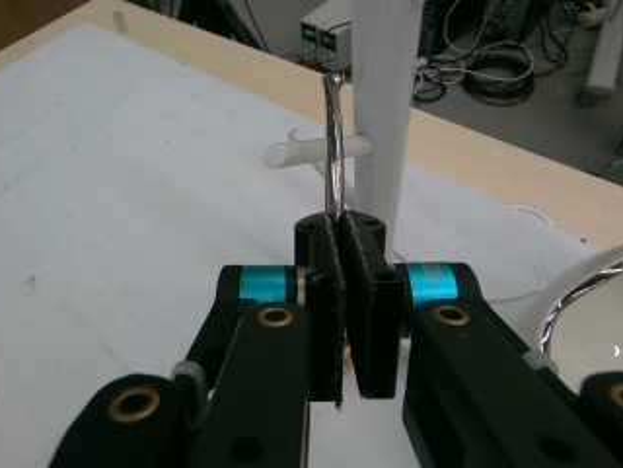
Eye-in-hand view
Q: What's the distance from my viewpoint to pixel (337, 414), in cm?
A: 22.7cm, roughly.
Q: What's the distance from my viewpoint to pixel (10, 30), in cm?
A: 154.0cm, roughly.
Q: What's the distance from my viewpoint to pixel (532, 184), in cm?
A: 32.1cm, roughly.
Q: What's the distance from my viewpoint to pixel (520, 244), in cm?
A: 27.8cm, roughly.
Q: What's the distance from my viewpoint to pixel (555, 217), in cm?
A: 29.9cm, roughly.
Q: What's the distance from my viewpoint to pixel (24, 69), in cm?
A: 47.0cm, roughly.
